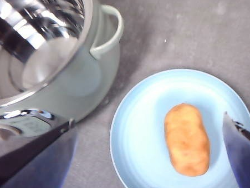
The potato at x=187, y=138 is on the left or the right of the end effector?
Hmm, right.
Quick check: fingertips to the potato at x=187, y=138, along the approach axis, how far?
The potato at x=187, y=138: 148 mm.
